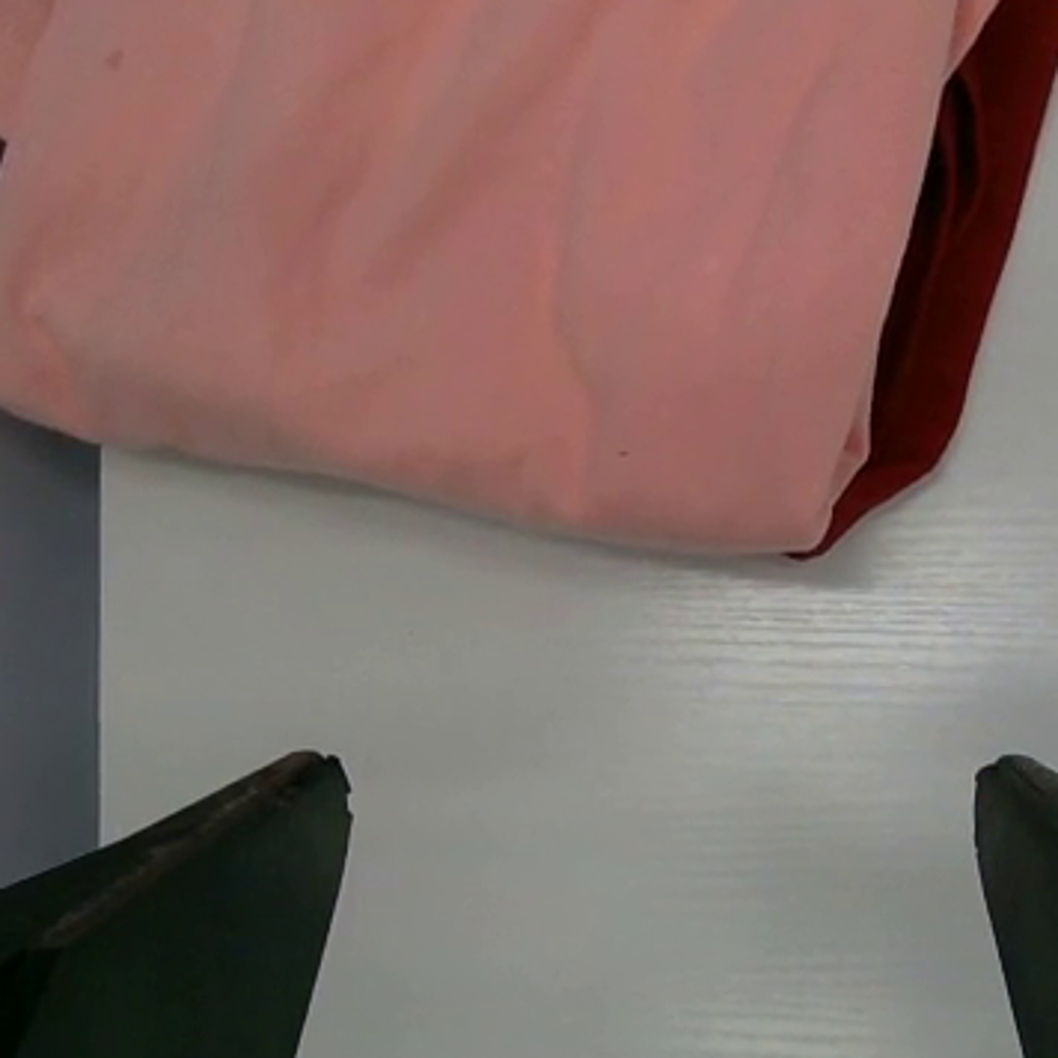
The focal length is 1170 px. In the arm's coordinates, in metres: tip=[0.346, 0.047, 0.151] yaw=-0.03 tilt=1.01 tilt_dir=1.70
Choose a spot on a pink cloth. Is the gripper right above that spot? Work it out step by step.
Pink cloth: at (506, 218)
Where the gripper would land: (815, 762)
Error right in the image ~ -0.056 m
Error up in the image ~ 0.117 m
Image right, in the arm's axes = (cos(yaw), sin(yaw)) = (cos(-0.03), sin(-0.03)) = (1.000, -0.030)
Image up, in the arm's axes = (-sin(yaw), cos(yaw)) = (0.030, 1.000)
Move = error right * image right + error up * image up = -0.056 * (1.000, -0.030) + 0.117 * (0.030, 1.000) = (-0.052, 0.119) m
Goal = tip + move = (0.346, 0.047) + (-0.052, 0.119) = (0.294, 0.166) m
Length of the move = sqrt((-0.052)**2 + 0.119**2) = 0.130 m
Lined up (within 0.02 m)? 0.130 >= 0.02, so no
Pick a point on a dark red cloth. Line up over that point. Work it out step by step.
Dark red cloth: at (991, 108)
Where the gripper would land: (815, 762)
Error right in the image ~ 0.047 m
Error up in the image ~ 0.149 m
Image right, in the arm's axes = (cos(yaw), sin(yaw)) = (cos(-0.03), sin(-0.03)) = (1.000, -0.030)
Image up, in the arm's axes = (-sin(yaw), cos(yaw)) = (0.030, 1.000)
Move = error right * image right + error up * image up = 0.047 * (1.000, -0.030) + 0.149 * (0.030, 1.000) = (0.051, 0.148) m
Goal = tip + move = (0.346, 0.047) + (0.051, 0.148) = (0.397, 0.195) m
Length of the move = sqrt(0.051**2 + 0.148**2) = 0.157 m
Lined up before the move (within 0.02 m)? 0.157 >= 0.02, so no
